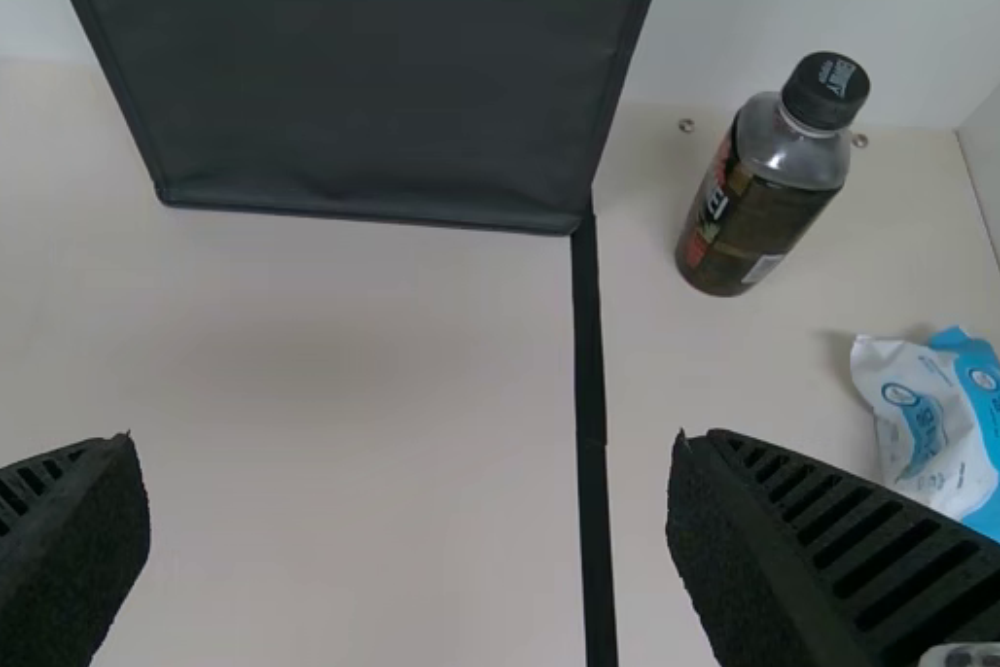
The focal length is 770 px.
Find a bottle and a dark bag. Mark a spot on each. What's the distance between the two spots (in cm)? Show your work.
Bottle: at (783, 158), depth ≈ 41.5 cm
Dark bag: at (403, 80), depth ≈ 42.9 cm
Difference across the image ≈ 21.4 cm
Depth difference = 42.9 − 41.5 = 1.4 cm
Total distance = √(difference across the image² + depth difference²) = √(21.4² + 1.4²) = 21.4 cm
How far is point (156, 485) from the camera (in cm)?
44.2
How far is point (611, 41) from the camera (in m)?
0.400
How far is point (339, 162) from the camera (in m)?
0.488
